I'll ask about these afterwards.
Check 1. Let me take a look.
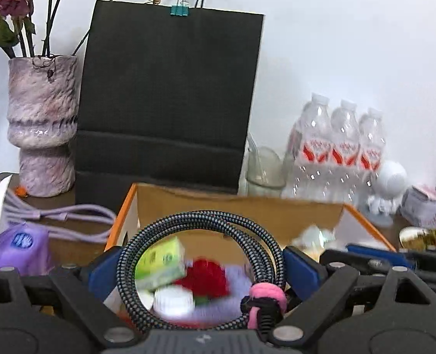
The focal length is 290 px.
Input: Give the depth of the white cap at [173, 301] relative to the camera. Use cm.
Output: 24.9 cm
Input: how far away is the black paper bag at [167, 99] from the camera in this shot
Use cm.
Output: 39.7 cm
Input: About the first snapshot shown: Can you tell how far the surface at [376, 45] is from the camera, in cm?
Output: 48.3 cm
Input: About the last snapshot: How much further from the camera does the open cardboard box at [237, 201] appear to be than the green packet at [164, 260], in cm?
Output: 12.9 cm
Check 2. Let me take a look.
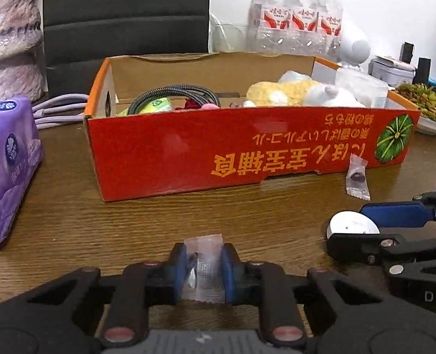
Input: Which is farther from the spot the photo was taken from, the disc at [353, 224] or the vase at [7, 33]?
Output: The vase
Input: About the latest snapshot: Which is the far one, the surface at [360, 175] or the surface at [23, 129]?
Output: The surface at [360, 175]
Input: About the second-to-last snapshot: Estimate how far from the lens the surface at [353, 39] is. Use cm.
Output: 47.8 cm
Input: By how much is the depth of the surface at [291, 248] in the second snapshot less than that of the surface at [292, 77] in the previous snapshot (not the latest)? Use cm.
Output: 31.7 cm
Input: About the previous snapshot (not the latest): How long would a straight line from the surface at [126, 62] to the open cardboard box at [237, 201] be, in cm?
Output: 25.5 cm
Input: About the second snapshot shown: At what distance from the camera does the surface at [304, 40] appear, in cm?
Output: 51.0 cm
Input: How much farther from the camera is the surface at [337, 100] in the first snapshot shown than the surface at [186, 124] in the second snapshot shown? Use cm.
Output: 33.1 cm
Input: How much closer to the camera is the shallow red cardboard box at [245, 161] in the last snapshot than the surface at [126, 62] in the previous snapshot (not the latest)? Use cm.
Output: 14.9 cm
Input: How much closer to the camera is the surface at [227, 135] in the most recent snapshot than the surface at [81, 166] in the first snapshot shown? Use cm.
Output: 20.2 cm
